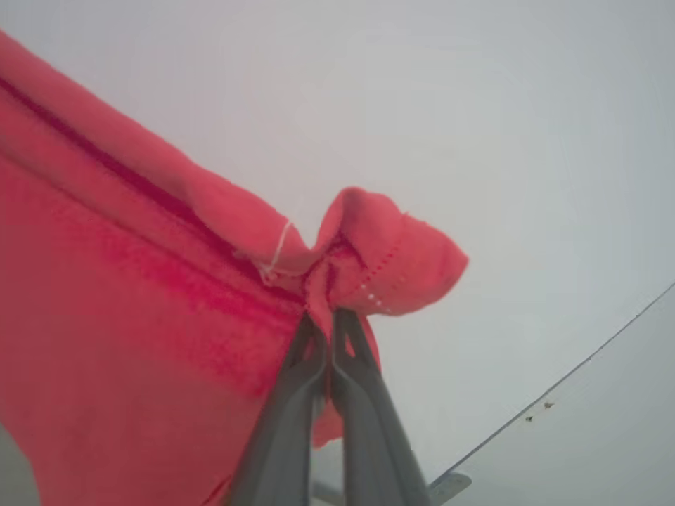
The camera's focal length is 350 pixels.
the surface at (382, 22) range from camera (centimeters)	39
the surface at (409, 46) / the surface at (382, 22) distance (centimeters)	4
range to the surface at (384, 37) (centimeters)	39
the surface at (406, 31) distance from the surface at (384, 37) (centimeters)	3
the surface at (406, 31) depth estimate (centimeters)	39
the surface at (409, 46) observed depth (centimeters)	39
